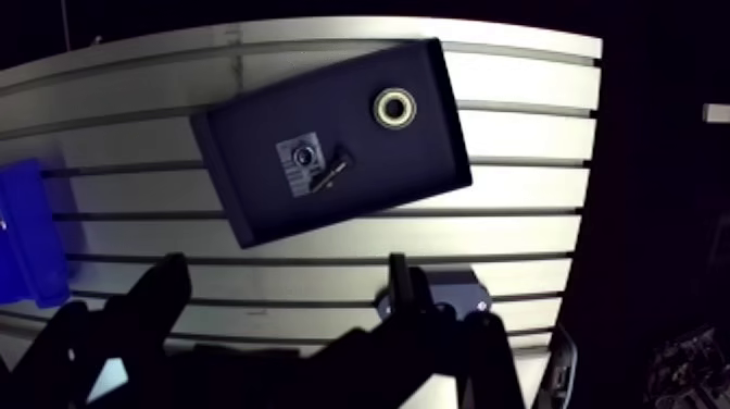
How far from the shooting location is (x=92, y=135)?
0.342 meters

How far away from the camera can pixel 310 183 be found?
0.359m

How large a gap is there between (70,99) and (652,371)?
243.1 cm

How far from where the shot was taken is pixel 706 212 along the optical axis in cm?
140.8

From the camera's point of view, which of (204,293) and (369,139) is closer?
(369,139)

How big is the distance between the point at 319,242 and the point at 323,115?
119mm

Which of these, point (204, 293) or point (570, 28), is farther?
point (570, 28)

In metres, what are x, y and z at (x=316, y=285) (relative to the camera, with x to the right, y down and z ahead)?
(-0.043, 0.069, 0.408)

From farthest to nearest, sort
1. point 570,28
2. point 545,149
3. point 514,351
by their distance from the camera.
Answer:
point 570,28
point 514,351
point 545,149

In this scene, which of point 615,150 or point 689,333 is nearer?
point 615,150

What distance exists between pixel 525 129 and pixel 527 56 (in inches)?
2.67

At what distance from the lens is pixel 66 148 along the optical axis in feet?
1.136

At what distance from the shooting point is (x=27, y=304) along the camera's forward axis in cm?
42.1

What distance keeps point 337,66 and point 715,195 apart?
1.947 m

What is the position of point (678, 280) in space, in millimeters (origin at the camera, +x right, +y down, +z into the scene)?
(1503, 304, 1531)

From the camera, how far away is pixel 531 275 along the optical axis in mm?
411

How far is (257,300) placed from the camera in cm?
42.0

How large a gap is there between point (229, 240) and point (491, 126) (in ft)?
0.870

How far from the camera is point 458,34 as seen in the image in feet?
1.049

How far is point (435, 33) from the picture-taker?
1.048 ft

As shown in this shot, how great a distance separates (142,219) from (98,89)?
13.8cm

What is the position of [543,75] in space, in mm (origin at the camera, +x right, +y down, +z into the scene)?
(163, -125, 332)

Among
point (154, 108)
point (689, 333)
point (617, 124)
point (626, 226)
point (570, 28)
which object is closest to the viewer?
point (154, 108)
